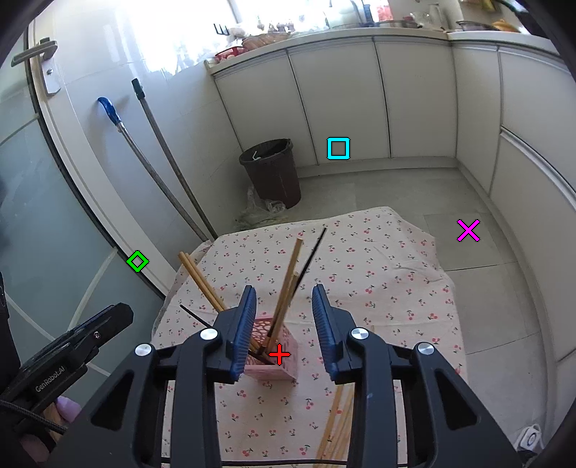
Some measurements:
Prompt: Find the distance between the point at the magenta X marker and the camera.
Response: Its depth is about 66.3 cm.

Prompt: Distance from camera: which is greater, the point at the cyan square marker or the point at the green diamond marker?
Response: The point at the cyan square marker is deeper.

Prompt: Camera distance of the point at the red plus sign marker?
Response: 23.8 cm from the camera.

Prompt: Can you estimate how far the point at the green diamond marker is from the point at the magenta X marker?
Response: Estimated: 110.8 cm.

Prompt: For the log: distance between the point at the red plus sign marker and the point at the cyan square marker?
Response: About 106.5 cm apart.

